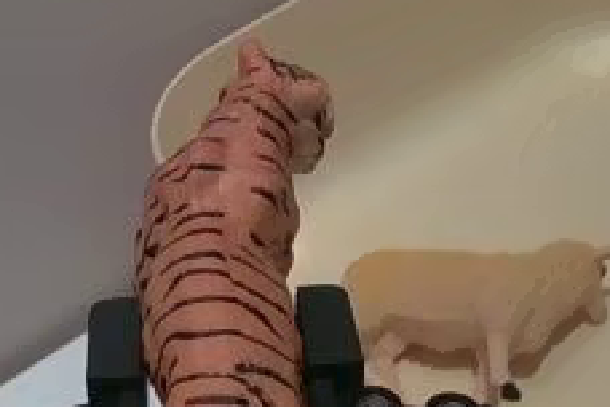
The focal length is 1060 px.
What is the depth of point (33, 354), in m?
0.38
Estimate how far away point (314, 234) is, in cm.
36.3
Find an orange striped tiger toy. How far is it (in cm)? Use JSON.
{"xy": [223, 319], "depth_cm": 15.4}
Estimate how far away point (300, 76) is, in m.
0.18
